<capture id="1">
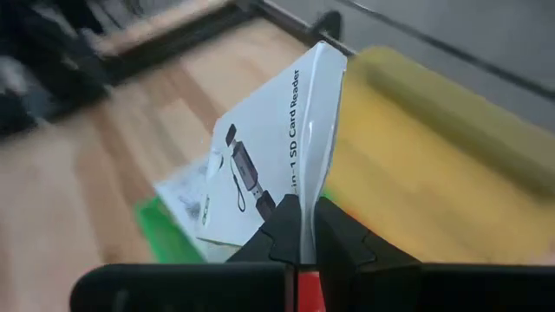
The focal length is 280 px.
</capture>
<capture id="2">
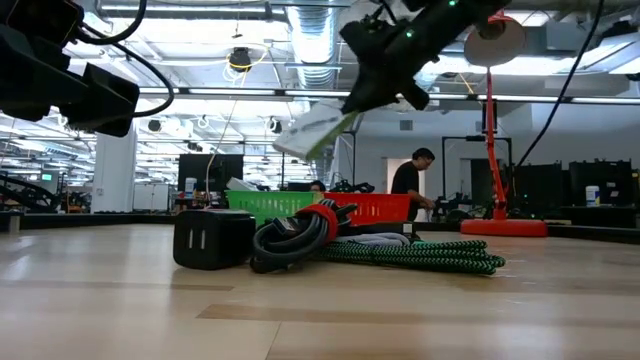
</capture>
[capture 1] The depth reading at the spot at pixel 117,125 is 42.4 cm.
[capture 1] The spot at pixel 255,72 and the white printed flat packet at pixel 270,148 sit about 36.4 cm from each other.
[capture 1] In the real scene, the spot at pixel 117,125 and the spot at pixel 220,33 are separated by 26.5 cm, point to point.
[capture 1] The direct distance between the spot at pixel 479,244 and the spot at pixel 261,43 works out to 44.5 cm.
